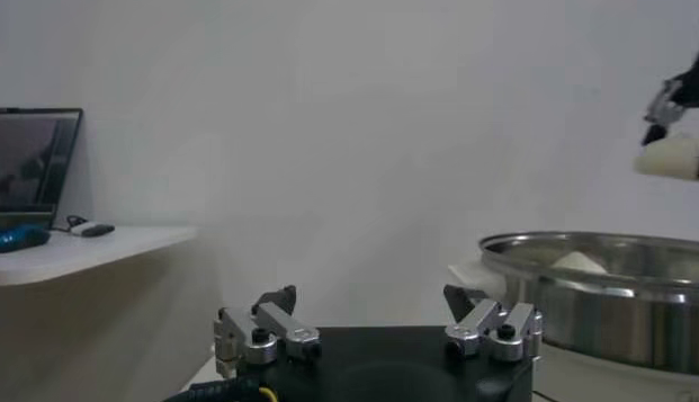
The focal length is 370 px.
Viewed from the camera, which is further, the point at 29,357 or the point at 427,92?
the point at 29,357

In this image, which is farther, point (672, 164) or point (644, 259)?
point (644, 259)

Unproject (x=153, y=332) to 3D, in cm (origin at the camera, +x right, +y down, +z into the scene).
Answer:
(-40.1, 26.9, 74.9)

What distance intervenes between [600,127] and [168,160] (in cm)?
81.9

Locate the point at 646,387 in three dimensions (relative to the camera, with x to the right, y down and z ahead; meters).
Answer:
(0.240, 0.151, 0.295)

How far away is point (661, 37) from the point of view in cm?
66.6

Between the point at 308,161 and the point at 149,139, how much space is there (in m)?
0.32

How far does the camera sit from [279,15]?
0.70 meters

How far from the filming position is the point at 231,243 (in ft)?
2.39

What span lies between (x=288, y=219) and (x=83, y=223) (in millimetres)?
355

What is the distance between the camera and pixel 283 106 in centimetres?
70.7

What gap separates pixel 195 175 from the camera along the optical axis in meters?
0.72

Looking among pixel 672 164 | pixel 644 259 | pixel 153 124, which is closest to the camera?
pixel 672 164

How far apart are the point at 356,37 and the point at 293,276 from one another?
468 millimetres

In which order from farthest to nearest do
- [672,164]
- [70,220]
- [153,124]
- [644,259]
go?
[153,124] → [70,220] → [644,259] → [672,164]

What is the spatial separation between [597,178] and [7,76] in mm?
1155

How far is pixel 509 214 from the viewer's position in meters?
0.70

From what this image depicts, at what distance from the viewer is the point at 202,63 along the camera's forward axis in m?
0.71

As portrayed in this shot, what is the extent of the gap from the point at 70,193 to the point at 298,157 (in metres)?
0.47

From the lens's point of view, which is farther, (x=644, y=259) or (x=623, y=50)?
(x=623, y=50)

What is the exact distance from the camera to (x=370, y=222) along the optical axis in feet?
2.34

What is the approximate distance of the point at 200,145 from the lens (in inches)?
28.35

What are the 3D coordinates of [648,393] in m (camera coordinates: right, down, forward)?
(0.241, 0.155, 0.295)
